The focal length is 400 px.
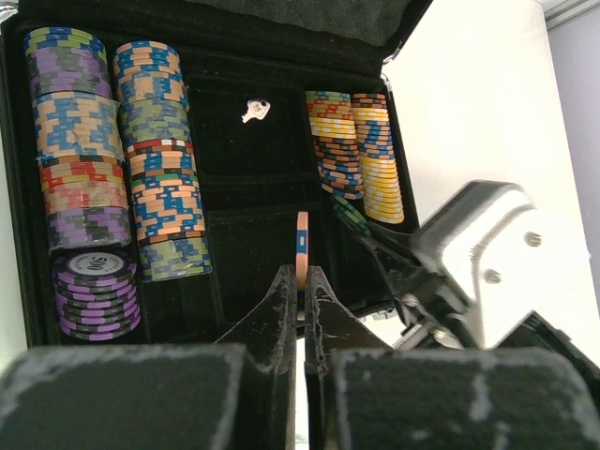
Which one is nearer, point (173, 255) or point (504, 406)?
point (504, 406)

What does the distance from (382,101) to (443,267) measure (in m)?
0.243

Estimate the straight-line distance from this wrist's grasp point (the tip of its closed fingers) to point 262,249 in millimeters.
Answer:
155

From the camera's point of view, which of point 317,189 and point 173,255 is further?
point 317,189

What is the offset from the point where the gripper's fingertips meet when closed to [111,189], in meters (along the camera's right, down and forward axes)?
(-0.100, -0.037, 0.063)

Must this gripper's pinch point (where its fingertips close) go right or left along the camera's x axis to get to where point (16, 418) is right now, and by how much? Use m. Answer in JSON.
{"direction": "left", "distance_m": 0.023}

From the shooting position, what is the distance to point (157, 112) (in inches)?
9.07

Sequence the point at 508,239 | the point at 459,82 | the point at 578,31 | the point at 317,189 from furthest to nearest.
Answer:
the point at 578,31 > the point at 459,82 > the point at 317,189 > the point at 508,239

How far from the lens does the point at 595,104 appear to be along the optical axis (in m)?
0.705

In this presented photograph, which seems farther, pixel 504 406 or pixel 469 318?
pixel 469 318

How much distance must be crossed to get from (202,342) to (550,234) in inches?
7.68

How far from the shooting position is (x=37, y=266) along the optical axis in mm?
199

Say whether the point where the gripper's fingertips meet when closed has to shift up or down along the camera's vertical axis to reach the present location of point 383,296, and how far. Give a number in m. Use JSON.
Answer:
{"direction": "down", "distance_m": 0.039}

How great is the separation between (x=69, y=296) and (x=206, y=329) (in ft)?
0.276

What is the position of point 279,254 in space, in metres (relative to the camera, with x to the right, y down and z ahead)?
(-0.015, 0.023, 0.310)

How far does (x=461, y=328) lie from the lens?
0.487 feet

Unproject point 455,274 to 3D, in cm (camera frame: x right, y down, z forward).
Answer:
(5.5, 1.7, 14.0)

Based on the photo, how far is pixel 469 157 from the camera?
502 mm

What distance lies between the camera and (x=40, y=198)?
20.7 centimetres

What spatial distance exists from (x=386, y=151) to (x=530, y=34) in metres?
0.532

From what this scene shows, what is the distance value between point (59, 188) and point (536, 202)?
61.7cm

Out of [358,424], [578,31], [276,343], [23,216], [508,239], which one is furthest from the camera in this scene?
[578,31]

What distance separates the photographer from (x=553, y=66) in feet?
2.355

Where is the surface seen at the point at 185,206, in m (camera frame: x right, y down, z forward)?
(-0.066, -0.010, 0.231)

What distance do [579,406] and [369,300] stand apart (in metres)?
0.291

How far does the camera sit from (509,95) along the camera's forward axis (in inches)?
23.44

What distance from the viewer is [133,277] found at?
0.222 metres
